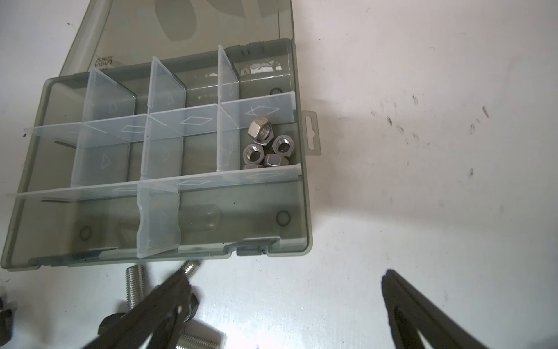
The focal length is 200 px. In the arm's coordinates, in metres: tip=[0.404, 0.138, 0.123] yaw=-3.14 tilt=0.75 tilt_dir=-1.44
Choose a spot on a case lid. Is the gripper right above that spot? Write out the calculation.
Case lid: pixel (187, 30)
Where the gripper would land: (294, 257)
Gap right in the image ~ -0.159 m
Gap up in the image ~ 0.292 m
Image right, in the arm's axes = (cos(yaw), sin(yaw)) = (cos(-3.14), sin(-3.14)) = (-1.000, -0.002)
Image up, in the arm's axes = (-sin(yaw), cos(yaw)) = (0.002, -1.000)
Move = gap right * image right + gap up * image up = -0.159 * (-1.000, -0.002) + 0.292 * (0.002, -1.000) = (0.160, -0.292) m
Goal = tip + move = (0.404, 0.138) + (0.160, -0.292) = (0.564, -0.154) m
Distance to move = sqrt(0.160**2 + (-0.292)**2) = 0.333 m
Lined up (within 0.02 m)? 0.333 >= 0.02, so no
